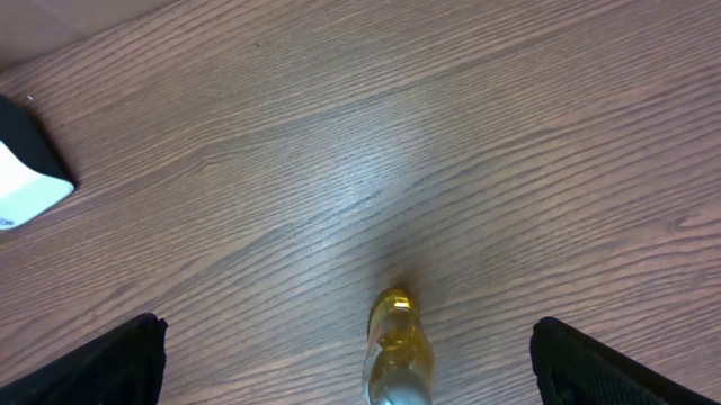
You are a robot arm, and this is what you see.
Input: Is the white barcode scanner still farther away than 10 centimetres along the line the tool tip is pointing?
(A) Yes
(B) No
Output: A
Input: Quick one: lateral offset from the jaws to the white barcode scanner?
(A) left by 29.4 centimetres
(B) right by 29.4 centimetres
Output: A
Input: What direction, left or right, puts the gripper in line with the small yellow bottle?
(A) right
(B) left
Output: A
Input: Homework: given the wrist camera view, must the robot's hand move up or down to point directly at the small yellow bottle?
(A) down
(B) up
Output: A
Input: How far is the small yellow bottle beyond where the jaws currently end, along the gripper axis?
(A) 7.4 centimetres
(B) 3.5 centimetres
Output: A
